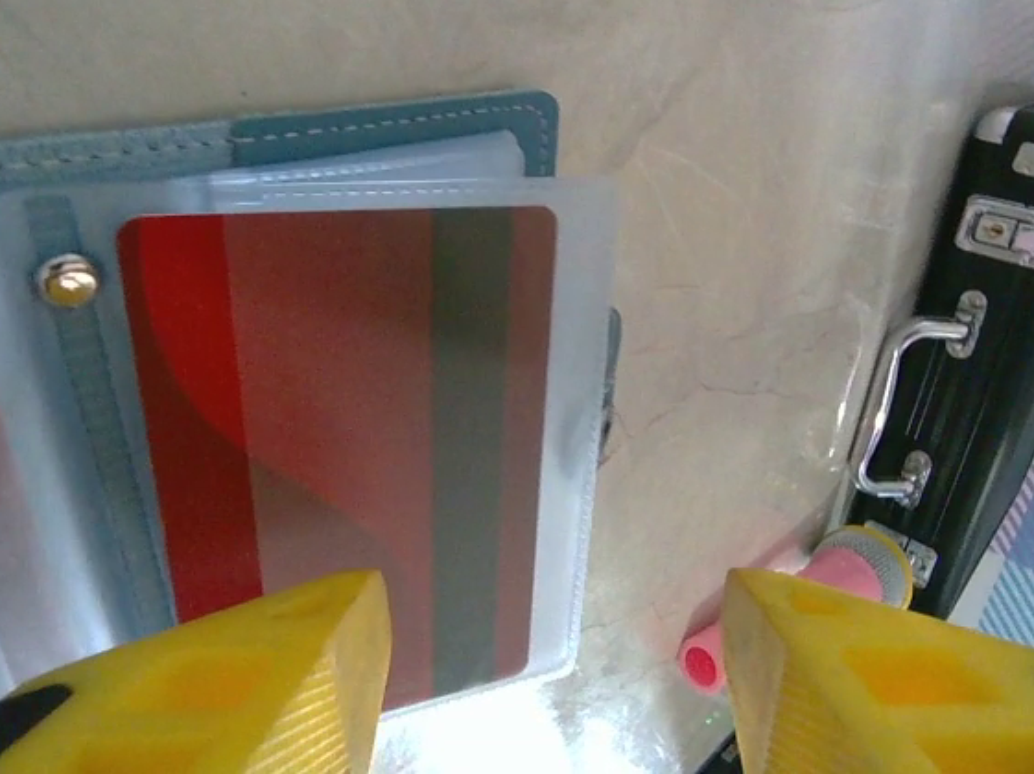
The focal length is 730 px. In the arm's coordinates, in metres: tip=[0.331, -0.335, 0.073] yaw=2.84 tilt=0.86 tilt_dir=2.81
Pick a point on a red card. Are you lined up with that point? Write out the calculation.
Red card: pixel (340, 445)
Spot straight below the gripper: (414, 513)
Offset right in the image: about -0.008 m
Offset up in the image: about 0.014 m
Image right, in the arm's axes = (cos(yaw), sin(yaw)) = (cos(2.84), sin(2.84)) = (-0.955, 0.297)
Image up, in the arm's axes = (-sin(yaw), cos(yaw)) = (-0.297, -0.955)
Move = offset right * image right + offset up * image up = -0.008 * (-0.955, 0.297) + 0.014 * (-0.297, -0.955) = (0.003, -0.016) m
Target = tip + move = (0.331, -0.335) + (0.003, -0.016) = (0.334, -0.351) m
Distance to move = sqrt(0.003^2 + (-0.016)^2) = 0.016 m
Lined up (within 0.02 m)? 0.016 < 0.02, so yes
